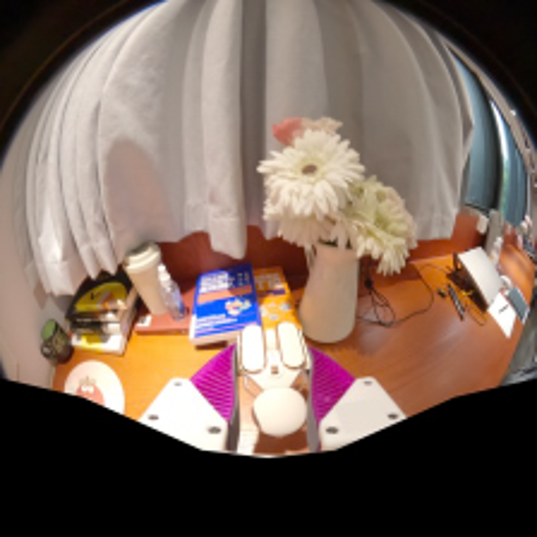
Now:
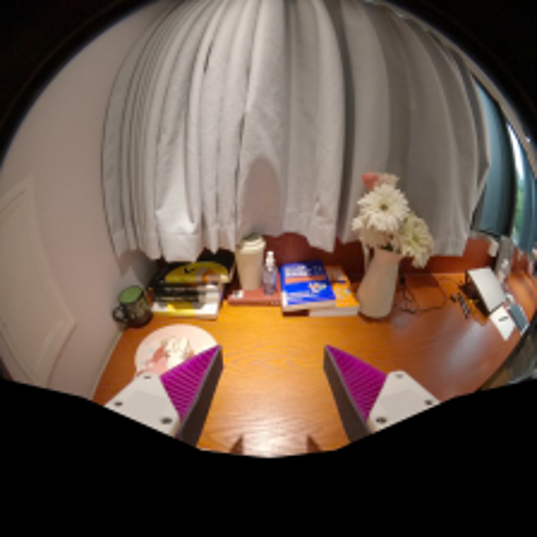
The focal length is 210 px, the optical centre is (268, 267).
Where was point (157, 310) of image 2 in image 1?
[74, 344]
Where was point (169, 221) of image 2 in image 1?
[46, 249]
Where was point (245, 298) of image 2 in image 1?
[152, 326]
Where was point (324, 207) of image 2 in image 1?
[215, 189]
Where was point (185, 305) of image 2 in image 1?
[95, 338]
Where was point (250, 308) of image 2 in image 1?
[160, 338]
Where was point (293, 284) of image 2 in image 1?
[207, 303]
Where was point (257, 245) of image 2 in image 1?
[145, 259]
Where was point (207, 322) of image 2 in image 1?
[115, 358]
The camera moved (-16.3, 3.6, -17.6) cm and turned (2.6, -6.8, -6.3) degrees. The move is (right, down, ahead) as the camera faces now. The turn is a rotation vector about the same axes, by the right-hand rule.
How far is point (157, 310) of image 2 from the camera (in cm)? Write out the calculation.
In image 1: (74, 344)
Lens distortion: too large to triangulate
Depth by eye ~ 56.1 cm
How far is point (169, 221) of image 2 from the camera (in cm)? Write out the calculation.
In image 1: (46, 249)
Lens distortion: too large to triangulate
Depth by eye ~ 43.2 cm
